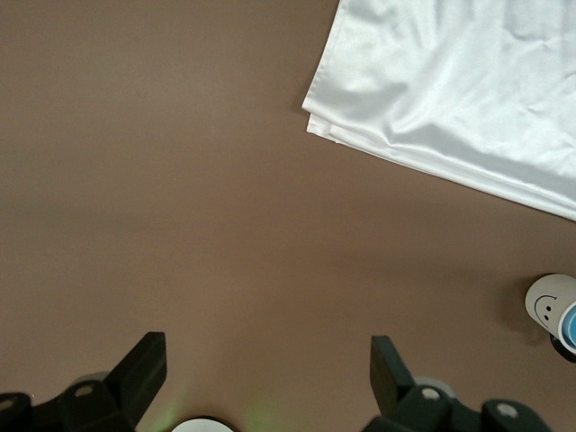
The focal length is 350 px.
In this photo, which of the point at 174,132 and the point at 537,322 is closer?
the point at 174,132

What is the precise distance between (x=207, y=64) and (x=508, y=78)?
0.425 meters

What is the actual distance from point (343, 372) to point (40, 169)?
1.951 feet

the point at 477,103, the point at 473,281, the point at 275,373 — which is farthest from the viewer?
the point at 275,373

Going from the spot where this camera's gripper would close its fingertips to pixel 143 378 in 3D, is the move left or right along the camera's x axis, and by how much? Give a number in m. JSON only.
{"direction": "left", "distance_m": 0.044}

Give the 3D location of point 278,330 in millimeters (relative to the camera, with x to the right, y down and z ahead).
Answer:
(-21, 187, 588)

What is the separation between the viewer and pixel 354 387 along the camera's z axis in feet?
1.997

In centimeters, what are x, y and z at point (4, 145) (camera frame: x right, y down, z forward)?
(-44.1, -11.5, 53.2)

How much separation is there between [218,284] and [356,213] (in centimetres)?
25.2

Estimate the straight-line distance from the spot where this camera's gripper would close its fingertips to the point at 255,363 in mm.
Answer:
480

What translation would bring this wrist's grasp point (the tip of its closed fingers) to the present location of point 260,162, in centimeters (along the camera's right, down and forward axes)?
(-3.5, -14.9, 36.2)

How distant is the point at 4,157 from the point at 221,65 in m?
0.370

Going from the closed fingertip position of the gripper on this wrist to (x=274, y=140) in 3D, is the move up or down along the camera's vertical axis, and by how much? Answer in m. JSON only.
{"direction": "up", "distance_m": 0.179}

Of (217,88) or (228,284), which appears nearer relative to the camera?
(217,88)

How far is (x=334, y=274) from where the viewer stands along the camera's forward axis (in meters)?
0.562

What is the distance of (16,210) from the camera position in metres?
0.555

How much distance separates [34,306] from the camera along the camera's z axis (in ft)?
1.945

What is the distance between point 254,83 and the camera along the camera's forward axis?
1.643 ft

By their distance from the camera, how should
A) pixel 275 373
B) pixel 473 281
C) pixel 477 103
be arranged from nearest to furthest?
pixel 477 103, pixel 473 281, pixel 275 373

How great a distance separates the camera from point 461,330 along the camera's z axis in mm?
578

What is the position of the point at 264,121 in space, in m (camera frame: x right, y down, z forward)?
(-0.039, -0.145, 0.512)

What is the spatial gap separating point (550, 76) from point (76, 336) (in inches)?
33.44

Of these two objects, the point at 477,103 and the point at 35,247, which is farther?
the point at 35,247

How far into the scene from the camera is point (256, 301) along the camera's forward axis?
0.577m

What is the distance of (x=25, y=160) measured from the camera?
0.536 m

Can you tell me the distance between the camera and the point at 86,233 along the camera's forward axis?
0.560m
